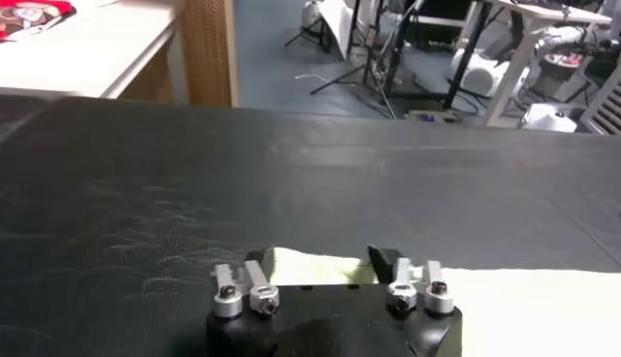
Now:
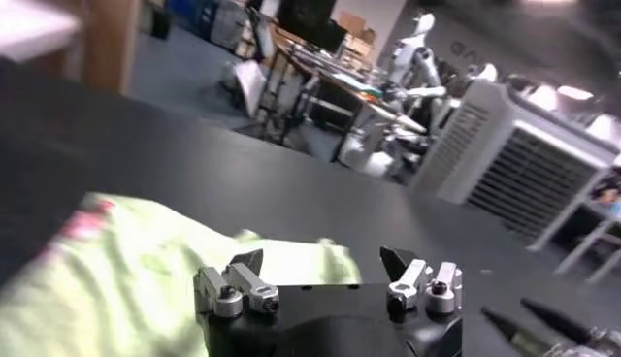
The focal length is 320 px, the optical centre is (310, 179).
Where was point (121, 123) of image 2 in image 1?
[281, 162]
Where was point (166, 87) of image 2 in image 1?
[254, 50]
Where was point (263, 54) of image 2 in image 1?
out of view
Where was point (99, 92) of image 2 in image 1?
[232, 112]
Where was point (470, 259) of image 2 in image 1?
out of view
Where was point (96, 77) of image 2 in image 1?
[201, 68]
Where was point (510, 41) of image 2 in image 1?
out of view
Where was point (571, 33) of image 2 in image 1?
out of view
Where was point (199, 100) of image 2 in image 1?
[289, 54]
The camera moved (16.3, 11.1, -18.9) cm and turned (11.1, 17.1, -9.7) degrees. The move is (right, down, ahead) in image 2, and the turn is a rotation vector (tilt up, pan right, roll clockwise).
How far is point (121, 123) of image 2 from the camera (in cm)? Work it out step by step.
Same point in image 1: (281, 162)
Lens distortion: small
With the camera's turn undone = (281, 162) rotated by (-11.1, -17.1, 9.7) degrees = (177, 212)
Parallax in y = 212 - 123 = 89 px
Pixels from centre = 212 - 179 = 33 px
Depth = (focal length * move down - pixels from centre * move ahead) / parallax = (320 * 11.1 - 33 * (-18.9)) / 89 = (3552 - (-623.7)) / 89 = 4175.7 / 89 = 46.9 cm
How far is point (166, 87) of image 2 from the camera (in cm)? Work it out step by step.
Same point in image 1: (254, 50)
Lens distortion: small
With the camera's turn undone = (254, 50) rotated by (-11.1, -17.1, 9.7) degrees = (173, 94)
Parallax in x = 173 - 166 = 7 px, too small to triangulate
Depth by eye ~ 296.3 cm
